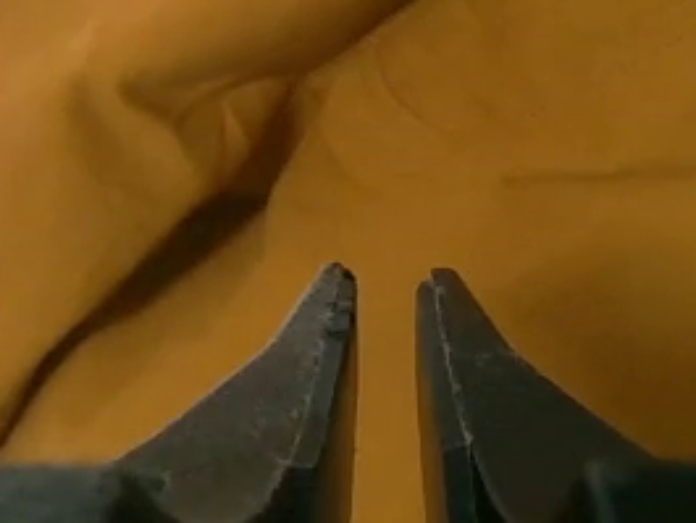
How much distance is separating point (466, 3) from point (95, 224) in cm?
11.2

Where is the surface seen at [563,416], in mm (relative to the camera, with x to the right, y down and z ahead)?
(19, 13, 91)

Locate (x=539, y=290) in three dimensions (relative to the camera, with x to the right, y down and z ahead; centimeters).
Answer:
(4.0, 0.6, 21.8)

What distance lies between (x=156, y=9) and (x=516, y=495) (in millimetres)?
199

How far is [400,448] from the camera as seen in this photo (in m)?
0.239

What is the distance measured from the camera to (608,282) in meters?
0.208

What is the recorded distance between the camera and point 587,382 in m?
0.213

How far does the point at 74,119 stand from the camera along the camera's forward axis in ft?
0.847

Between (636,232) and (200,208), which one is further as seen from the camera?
(200,208)

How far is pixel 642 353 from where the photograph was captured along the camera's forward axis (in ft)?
0.671

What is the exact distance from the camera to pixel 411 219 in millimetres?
236

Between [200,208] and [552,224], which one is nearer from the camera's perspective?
[552,224]

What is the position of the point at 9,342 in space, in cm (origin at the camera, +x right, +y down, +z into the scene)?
(-9.0, 2.1, 28.4)

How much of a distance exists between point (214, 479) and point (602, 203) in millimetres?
145

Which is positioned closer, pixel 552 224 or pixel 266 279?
pixel 552 224

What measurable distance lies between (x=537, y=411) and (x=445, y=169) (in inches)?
5.53

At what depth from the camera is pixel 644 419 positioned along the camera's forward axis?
0.205 meters

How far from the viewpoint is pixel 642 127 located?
0.198 metres

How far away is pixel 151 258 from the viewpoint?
0.279 meters

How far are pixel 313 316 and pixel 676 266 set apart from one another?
0.333 ft

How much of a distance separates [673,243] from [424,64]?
0.068m
